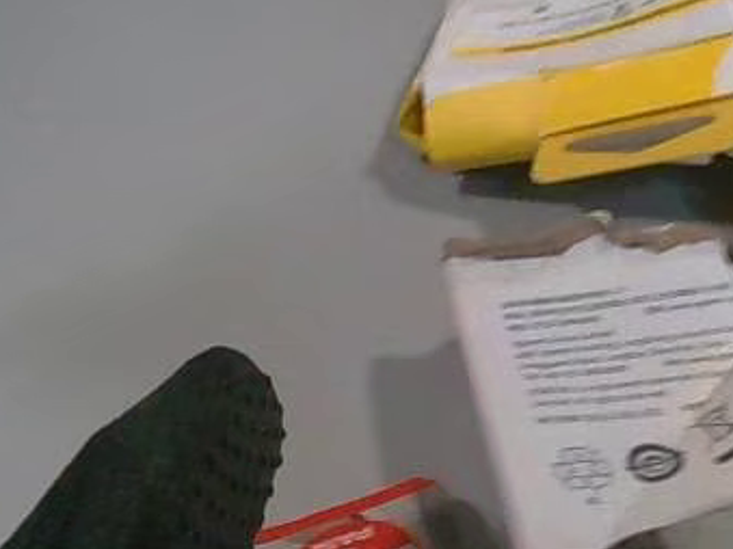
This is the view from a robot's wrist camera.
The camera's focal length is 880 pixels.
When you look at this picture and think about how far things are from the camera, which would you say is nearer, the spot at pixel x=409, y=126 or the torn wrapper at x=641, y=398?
the torn wrapper at x=641, y=398
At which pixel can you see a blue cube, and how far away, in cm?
I don't see the blue cube anywhere in the frame.
